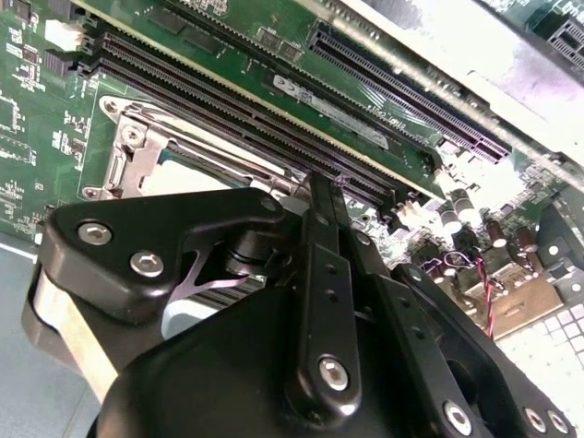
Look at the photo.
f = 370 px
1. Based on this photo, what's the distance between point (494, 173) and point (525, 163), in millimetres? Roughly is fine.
12mm
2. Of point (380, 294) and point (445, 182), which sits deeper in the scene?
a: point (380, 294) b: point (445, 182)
b: point (445, 182)
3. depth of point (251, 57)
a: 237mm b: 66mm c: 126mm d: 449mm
c: 126mm
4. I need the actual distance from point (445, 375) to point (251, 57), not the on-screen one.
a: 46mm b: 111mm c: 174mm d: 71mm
b: 111mm
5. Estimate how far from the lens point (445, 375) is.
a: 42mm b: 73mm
b: 73mm
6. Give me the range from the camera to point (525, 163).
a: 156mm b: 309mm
a: 156mm
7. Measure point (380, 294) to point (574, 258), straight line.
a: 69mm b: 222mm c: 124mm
c: 124mm
